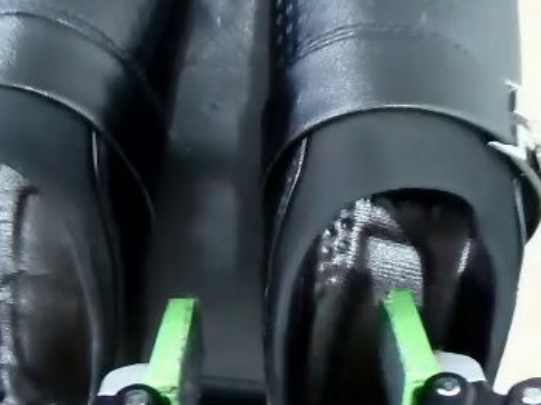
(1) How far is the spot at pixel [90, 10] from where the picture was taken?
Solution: approximately 13.6 centimetres
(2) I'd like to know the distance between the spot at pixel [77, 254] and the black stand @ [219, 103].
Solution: approximately 9.7 centimetres
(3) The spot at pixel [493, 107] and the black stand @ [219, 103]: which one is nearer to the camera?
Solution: the spot at pixel [493, 107]
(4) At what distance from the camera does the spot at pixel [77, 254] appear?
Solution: approximately 12.6 centimetres
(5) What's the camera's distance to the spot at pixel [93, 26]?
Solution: approximately 13.5 centimetres
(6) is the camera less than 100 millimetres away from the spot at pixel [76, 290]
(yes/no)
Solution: no
